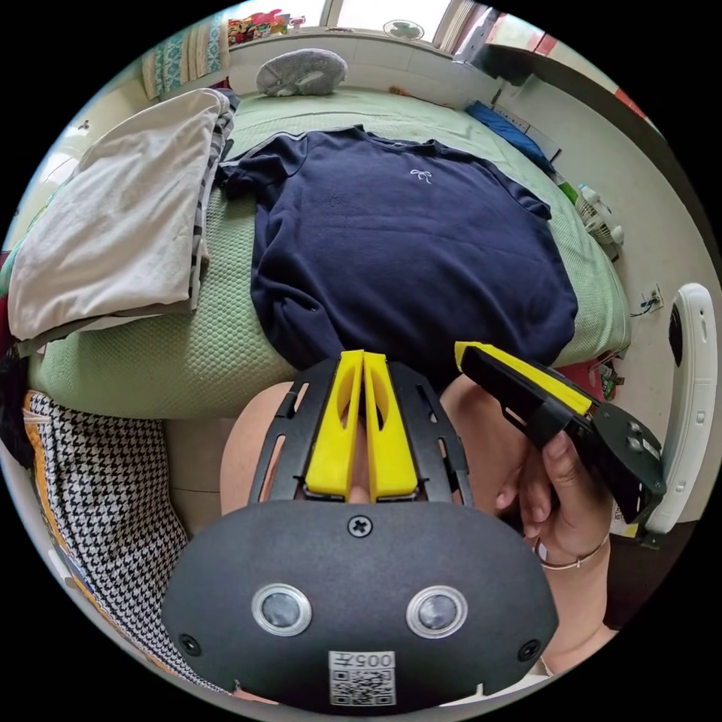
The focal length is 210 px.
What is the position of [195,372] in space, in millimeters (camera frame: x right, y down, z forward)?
(-225, 10, 226)

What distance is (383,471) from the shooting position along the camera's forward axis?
0.067m

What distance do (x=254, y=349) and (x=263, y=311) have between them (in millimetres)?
47

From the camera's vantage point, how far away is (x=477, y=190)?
328mm

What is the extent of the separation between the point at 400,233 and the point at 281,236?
6.78 inches

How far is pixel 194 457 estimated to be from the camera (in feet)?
2.110

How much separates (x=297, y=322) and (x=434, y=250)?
221mm

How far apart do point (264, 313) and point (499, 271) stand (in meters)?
0.358

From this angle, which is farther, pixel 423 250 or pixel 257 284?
pixel 423 250

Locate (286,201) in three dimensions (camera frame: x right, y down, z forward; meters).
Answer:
(-0.112, -0.235, 0.236)

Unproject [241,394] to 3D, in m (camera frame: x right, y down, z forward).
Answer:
(-0.165, 0.039, 0.252)

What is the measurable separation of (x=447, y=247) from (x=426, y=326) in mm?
141

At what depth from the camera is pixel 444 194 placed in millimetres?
313

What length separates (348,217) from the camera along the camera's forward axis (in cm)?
27.6

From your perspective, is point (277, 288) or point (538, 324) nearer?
point (277, 288)

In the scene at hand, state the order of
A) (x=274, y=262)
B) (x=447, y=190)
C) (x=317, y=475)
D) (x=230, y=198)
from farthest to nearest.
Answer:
1. (x=447, y=190)
2. (x=230, y=198)
3. (x=274, y=262)
4. (x=317, y=475)

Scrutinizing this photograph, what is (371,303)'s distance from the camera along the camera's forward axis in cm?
24.8

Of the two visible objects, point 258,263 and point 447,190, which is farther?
point 447,190

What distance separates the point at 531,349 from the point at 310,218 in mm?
410

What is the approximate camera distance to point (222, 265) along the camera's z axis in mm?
237

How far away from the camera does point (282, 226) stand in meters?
0.213

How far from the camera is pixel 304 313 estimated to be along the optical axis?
21.6cm

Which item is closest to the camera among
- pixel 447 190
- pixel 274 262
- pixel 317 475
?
pixel 317 475
